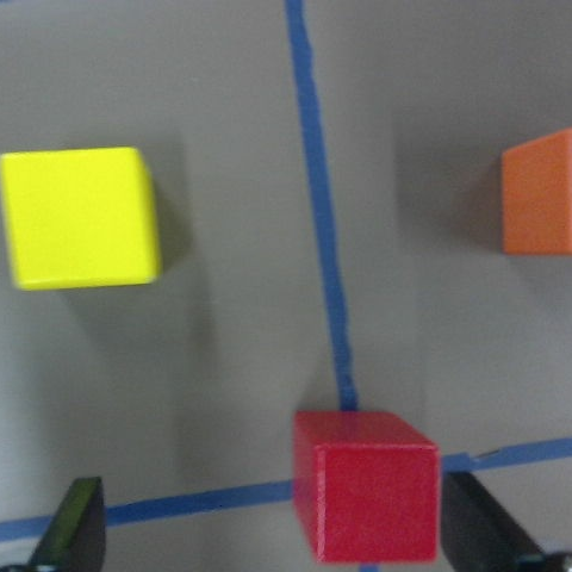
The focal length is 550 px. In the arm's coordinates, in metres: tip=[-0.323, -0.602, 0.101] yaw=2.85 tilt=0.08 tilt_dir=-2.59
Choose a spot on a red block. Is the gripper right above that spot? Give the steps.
Red block: pixel (366, 470)
Spot straight below the gripper: (239, 394)
Gap right in the image ≈ 0.045 m
Gap up in the image ≈ -0.017 m
Image right, in the arm's axes = (cos(yaw), sin(yaw)) = (cos(2.85), sin(2.85)) = (-0.958, 0.287)
Image up, in the arm's axes = (-sin(yaw), cos(yaw)) = (-0.287, -0.958)
Move = gap right * image right + gap up * image up = 0.045 * (-0.958, 0.287) + (-0.017) * (-0.287, -0.958) = (-0.038, 0.029) m
Target = tip + move = (-0.323, -0.602) + (-0.038, 0.029) = (-0.361, -0.573) m
Distance to move = sqrt((-0.038)^2 + 0.029^2) = 0.048 m
Lined up (within 0.02 m)? 0.048 >= 0.02, so no
